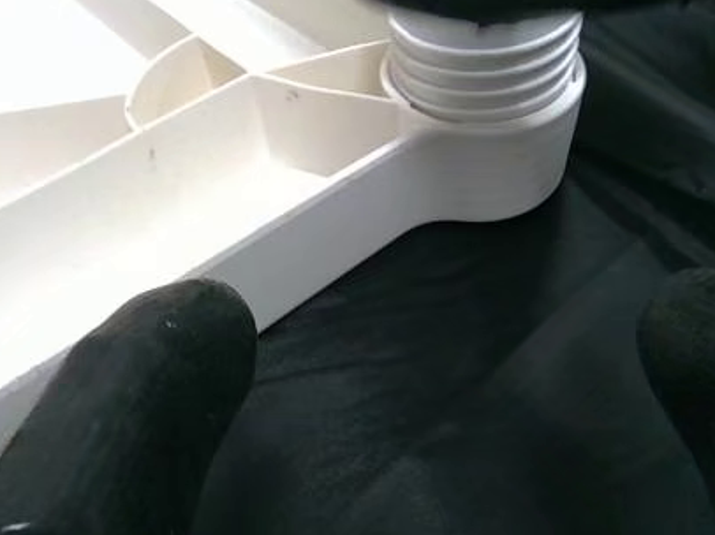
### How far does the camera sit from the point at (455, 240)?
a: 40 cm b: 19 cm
b: 19 cm

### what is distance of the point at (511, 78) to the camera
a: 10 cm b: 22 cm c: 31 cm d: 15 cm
d: 15 cm

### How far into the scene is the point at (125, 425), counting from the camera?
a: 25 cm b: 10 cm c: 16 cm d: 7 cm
d: 7 cm

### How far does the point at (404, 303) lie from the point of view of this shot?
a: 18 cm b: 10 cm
a: 18 cm

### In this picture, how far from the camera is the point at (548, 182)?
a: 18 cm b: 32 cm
a: 18 cm

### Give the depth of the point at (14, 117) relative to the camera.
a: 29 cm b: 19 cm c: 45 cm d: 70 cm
b: 19 cm

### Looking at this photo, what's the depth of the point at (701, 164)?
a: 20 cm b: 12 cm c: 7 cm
a: 20 cm

